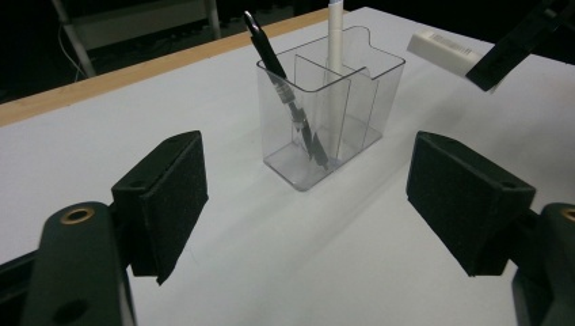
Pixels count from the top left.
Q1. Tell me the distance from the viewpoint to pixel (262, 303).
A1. 194 millimetres

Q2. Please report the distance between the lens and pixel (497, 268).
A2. 81 millimetres

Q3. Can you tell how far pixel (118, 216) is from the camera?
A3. 73 millimetres

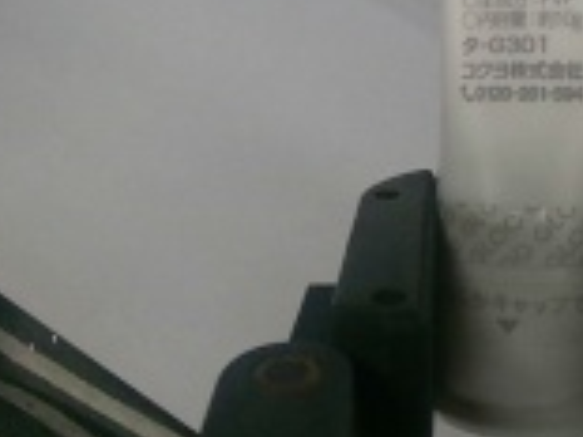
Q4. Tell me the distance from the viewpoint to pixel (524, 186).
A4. 83 millimetres

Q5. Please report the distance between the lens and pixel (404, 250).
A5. 83 millimetres

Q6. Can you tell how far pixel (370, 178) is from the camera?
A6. 245 millimetres

